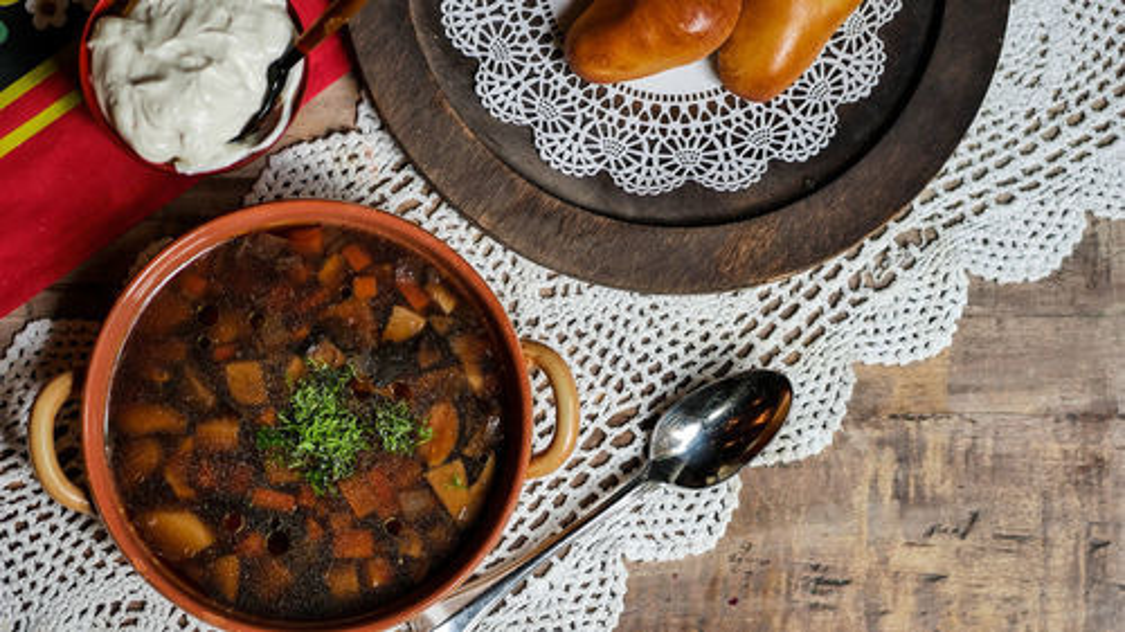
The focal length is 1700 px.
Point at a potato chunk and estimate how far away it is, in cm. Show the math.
Pixel: (176, 534)
Edges: (140, 520), (212, 543)
Size in the image = √((212 − 140)² + (543 − 520)²) = 76 px
True size ≈ 2.8 cm
Depth = focal length × true size / size in the image = 1700 × 2.8 / 76 = 62.6 cm
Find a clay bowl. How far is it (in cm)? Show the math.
Pixel: (282, 219)
Edges: (30, 430), (574, 403)
Size in the image = √((574 − 30)² + (430 − 403)²) = 545 px
True size ≈ 20.3 cm
Depth = focal length × true size / size in the image = 1700 × 20.3 / 545 = 63.3 cm
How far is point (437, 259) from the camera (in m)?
0.641
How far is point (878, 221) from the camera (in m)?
0.684
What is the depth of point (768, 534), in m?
0.711
